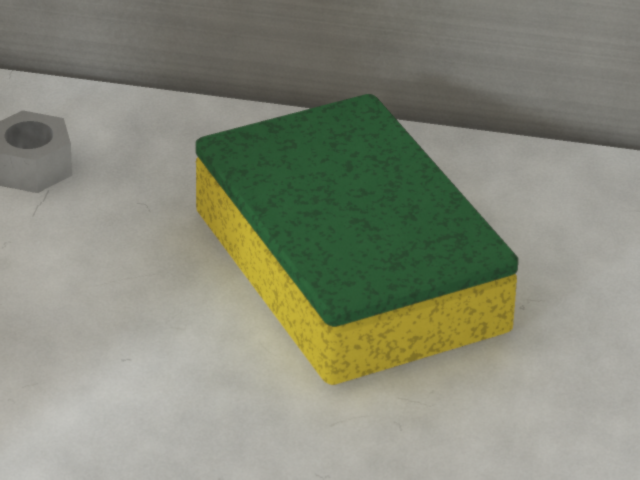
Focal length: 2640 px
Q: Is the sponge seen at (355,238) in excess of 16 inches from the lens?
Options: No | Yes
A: Yes
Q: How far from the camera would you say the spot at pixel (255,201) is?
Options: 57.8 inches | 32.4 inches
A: 32.4 inches
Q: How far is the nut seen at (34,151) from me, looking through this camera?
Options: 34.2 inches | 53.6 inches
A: 34.2 inches
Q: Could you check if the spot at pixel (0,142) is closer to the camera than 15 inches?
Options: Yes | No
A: No
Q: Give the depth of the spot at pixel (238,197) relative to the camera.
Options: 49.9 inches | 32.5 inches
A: 32.5 inches
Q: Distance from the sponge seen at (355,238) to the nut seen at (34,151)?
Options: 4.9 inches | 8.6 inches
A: 4.9 inches
